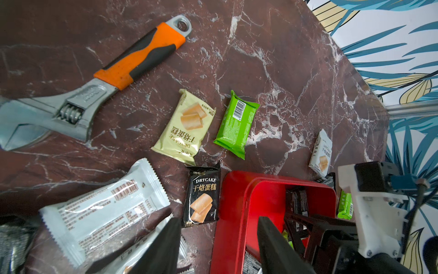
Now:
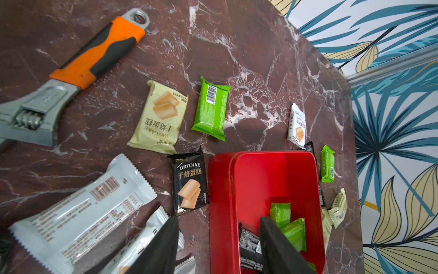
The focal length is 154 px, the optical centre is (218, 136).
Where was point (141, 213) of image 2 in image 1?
[152, 217]
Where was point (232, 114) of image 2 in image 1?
[255, 132]
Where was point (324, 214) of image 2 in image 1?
hidden
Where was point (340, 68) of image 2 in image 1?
[381, 96]
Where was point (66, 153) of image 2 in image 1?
[96, 148]
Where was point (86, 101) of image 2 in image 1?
[121, 101]
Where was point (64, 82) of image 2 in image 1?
[105, 82]
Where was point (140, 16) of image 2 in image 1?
[184, 23]
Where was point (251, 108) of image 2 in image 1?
[276, 128]
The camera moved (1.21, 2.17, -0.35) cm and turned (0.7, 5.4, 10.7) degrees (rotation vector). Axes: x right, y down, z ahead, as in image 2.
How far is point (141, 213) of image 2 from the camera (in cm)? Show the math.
Same point in image 1: (152, 217)
Lens distortion: small, but non-square pixels can throw off triangulation
Estimated depth ~ 17.0 cm
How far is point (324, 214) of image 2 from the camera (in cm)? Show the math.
Same point in image 1: hidden, so can't triangulate
Estimated depth ~ 35.6 cm
